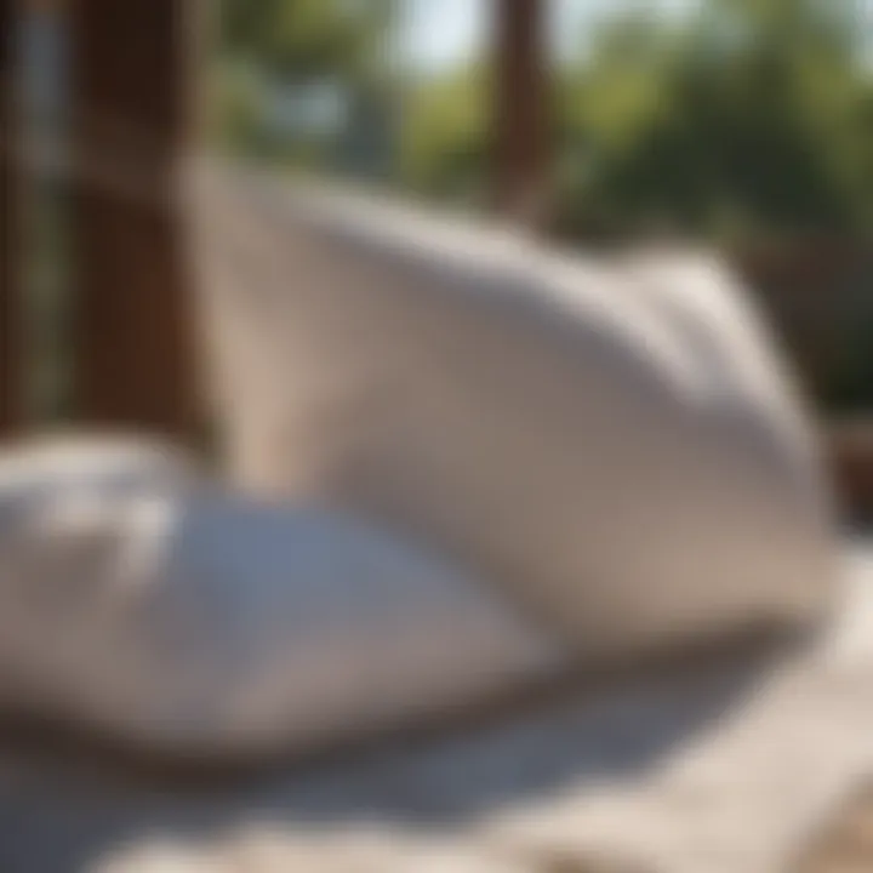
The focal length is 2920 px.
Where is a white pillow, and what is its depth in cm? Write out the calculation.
Pixel: (517, 409)
Endpoints: (201, 263), (832, 554)
Size in pixels = √((832 − 201)² + (554 − 263)²) = 695 px
Actual size ≈ 55.0 cm
Depth = focal length × actual size / size in pixels = 2920 × 55.0 / 695 = 231.1 cm
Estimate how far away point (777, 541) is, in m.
2.38
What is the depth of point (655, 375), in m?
2.35
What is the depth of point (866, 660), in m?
2.32
